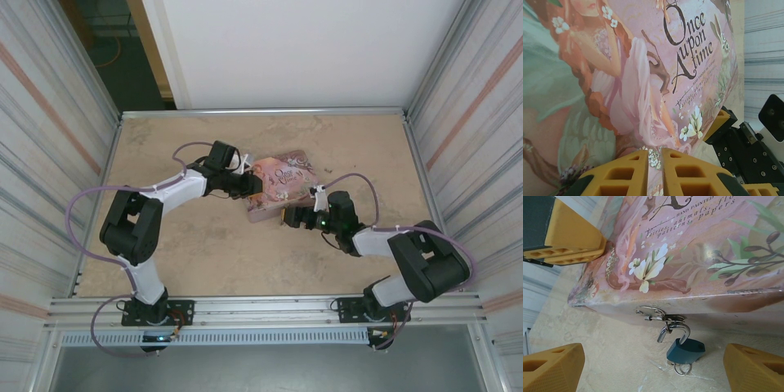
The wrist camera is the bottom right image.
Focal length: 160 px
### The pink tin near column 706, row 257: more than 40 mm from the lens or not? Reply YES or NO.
YES.

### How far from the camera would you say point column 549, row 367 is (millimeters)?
66 mm.

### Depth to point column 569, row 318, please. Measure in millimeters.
379 mm.

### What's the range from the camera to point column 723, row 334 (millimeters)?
136 mm.

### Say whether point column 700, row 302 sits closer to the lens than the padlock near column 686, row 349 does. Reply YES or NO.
YES.

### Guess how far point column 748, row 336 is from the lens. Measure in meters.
0.123 m.

